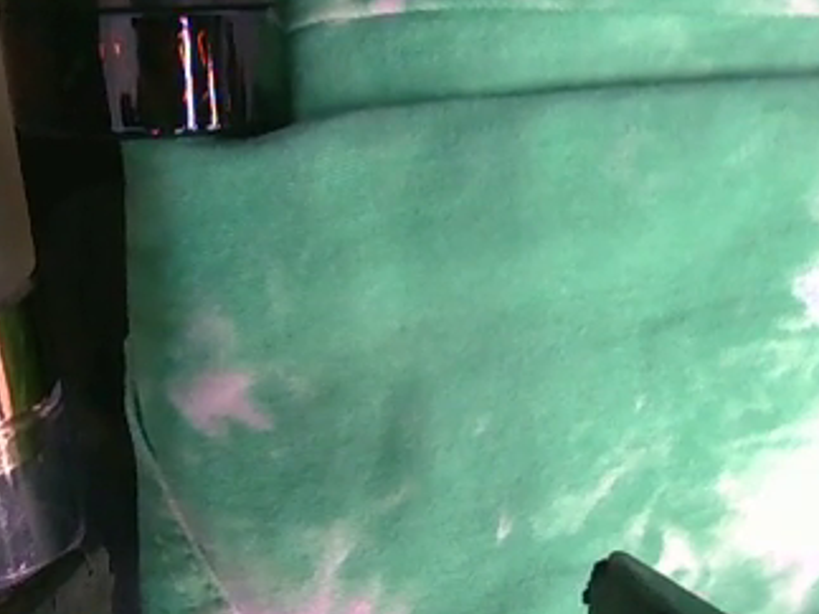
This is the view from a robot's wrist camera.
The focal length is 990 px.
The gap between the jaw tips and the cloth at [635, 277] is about 0.081 m.
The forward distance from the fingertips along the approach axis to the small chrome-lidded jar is 0.061 m.
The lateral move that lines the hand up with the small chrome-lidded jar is 0.025 m left.
